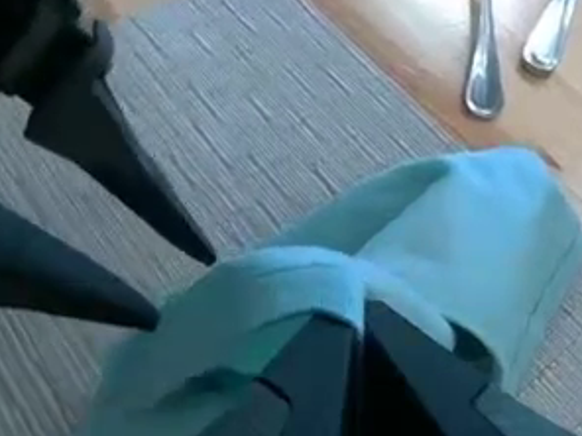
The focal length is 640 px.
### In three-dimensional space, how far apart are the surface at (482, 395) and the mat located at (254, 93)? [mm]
284

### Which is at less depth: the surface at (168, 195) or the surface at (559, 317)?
surface at (168, 195)

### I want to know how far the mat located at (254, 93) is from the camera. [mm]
338

